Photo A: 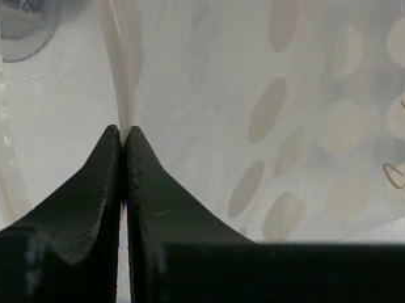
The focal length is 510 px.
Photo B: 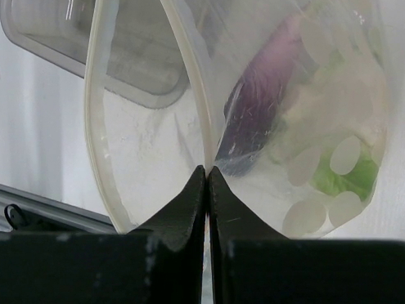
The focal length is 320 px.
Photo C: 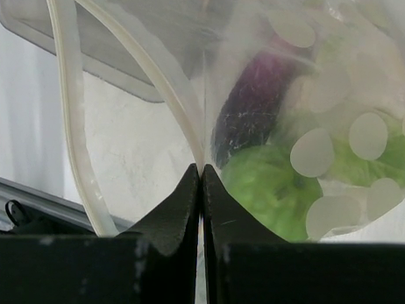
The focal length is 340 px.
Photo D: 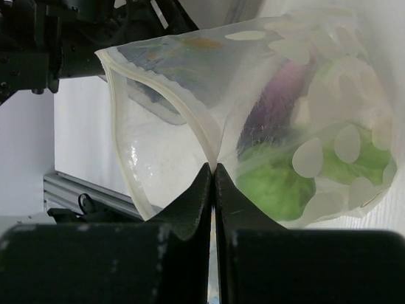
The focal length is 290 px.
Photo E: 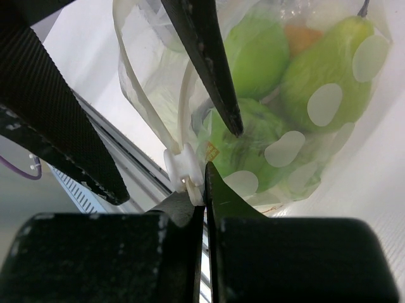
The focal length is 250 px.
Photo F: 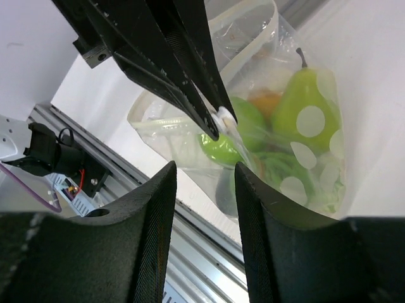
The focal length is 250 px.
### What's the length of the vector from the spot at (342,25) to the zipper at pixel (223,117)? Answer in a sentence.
That's roughly 35.7 centimeters.

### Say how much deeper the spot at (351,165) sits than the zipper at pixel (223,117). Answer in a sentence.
My estimate is 17.7 centimeters.

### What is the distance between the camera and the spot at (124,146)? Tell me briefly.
Close to 53.0 centimeters.

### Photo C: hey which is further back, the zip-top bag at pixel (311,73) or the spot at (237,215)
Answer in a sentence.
That's the zip-top bag at pixel (311,73).

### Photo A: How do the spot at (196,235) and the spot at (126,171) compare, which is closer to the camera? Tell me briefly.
The spot at (196,235), it seems.

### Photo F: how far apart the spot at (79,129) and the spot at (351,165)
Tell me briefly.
Approximately 59.7 centimeters.

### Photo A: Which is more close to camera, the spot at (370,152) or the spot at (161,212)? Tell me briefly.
Going with the spot at (161,212).

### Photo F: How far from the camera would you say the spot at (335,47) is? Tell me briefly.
About 37.8 centimeters.

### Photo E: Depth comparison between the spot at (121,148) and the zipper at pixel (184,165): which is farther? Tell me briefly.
Probably the spot at (121,148).

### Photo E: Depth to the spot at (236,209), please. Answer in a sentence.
Its depth is about 8.2 centimeters.

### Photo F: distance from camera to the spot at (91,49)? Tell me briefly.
About 15.2 centimeters.

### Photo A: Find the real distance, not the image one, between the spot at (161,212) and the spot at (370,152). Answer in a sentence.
It comes to 29.8 centimeters.

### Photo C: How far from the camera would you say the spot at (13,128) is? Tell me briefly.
61.0 centimeters, roughly.

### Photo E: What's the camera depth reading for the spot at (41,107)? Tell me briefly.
Depth: 8.3 centimeters.

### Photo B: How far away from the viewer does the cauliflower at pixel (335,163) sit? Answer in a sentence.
I'd say 31.3 centimeters.

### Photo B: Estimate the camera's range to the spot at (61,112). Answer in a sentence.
It's about 53.9 centimeters away.

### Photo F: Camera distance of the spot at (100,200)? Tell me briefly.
Approximately 51.8 centimeters.

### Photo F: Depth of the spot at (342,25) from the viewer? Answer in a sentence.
I'd say 38.2 centimeters.

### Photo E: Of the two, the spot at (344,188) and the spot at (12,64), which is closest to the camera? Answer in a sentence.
That's the spot at (12,64).

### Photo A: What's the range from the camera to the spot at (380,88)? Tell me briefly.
35.3 centimeters.

